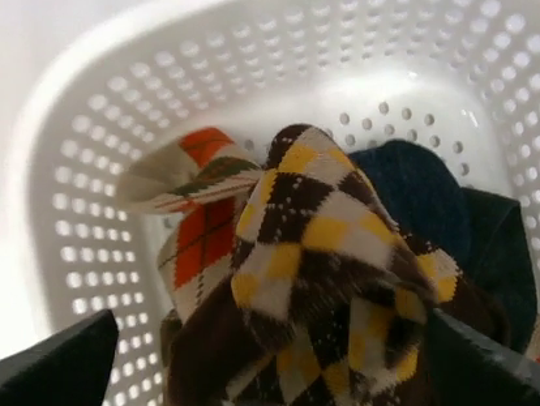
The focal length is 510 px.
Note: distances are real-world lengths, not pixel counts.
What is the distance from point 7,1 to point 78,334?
26.1 centimetres

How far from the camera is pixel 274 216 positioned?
17.6 cm

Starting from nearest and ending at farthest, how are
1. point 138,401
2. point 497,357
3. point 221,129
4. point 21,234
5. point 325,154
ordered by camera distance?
point 497,357 → point 325,154 → point 21,234 → point 138,401 → point 221,129

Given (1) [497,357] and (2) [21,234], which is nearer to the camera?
(1) [497,357]

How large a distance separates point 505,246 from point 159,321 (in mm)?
182

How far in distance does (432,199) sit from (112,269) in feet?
0.520

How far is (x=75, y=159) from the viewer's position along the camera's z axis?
0.760 ft

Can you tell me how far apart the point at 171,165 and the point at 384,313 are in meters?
0.141

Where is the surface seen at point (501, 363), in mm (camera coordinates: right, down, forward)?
(48, 33, 102)

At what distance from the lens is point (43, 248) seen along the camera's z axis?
8.28 inches

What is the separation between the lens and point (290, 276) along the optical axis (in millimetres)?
169

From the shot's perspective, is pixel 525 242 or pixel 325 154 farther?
pixel 525 242

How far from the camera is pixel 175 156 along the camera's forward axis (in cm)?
27.1

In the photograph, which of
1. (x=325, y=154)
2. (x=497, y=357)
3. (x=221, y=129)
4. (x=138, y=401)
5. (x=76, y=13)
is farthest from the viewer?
(x=76, y=13)

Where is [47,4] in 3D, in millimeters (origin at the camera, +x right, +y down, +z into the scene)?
(-128, -114, 307)

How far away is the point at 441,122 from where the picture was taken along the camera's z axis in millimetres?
272

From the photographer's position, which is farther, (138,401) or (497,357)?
(138,401)

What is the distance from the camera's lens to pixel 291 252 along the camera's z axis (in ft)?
0.555

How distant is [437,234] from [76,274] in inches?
6.55

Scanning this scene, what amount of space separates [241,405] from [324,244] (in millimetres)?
97

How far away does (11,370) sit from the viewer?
98 mm

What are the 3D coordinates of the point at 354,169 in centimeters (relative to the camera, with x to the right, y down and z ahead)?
(3.0, -1.2, 18.5)

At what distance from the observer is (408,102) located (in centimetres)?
27.4
